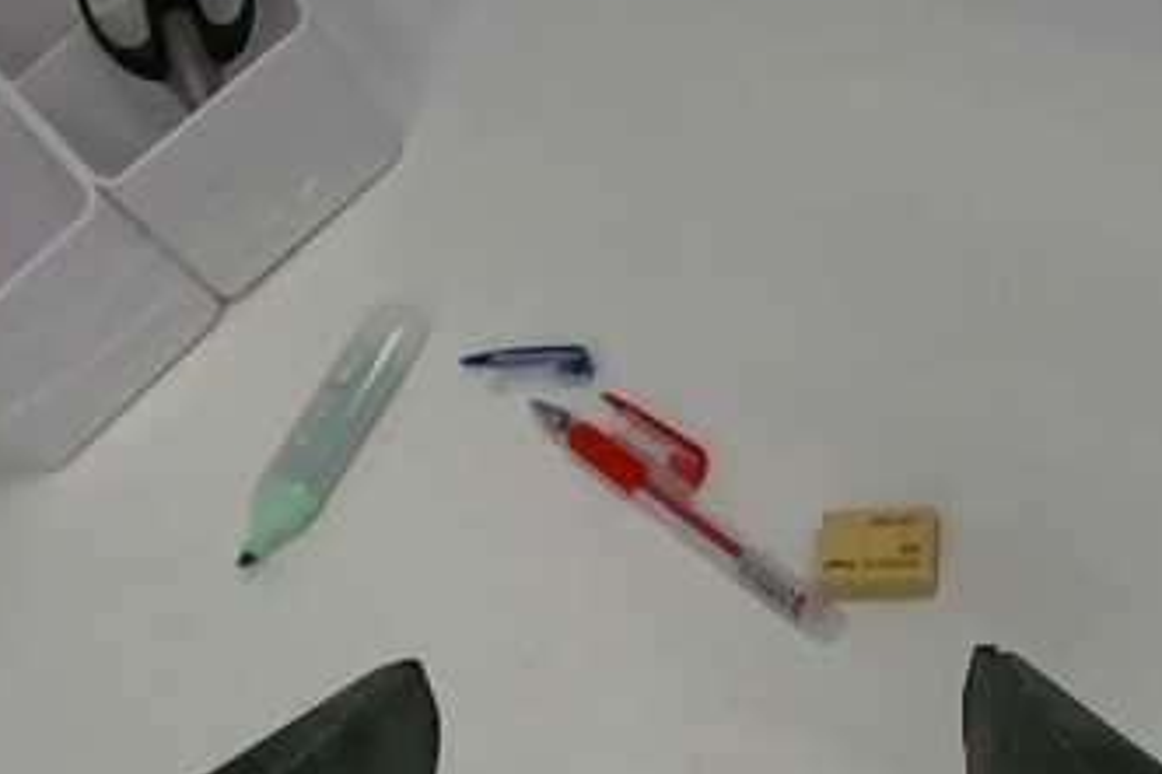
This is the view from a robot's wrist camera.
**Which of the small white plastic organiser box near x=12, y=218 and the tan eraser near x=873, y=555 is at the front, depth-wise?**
The tan eraser.

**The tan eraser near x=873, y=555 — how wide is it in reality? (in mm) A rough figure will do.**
33 millimeters.

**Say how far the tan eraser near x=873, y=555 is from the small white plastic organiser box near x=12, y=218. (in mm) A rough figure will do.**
329 millimeters.

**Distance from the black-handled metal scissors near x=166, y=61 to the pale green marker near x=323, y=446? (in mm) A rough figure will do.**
148 millimeters.

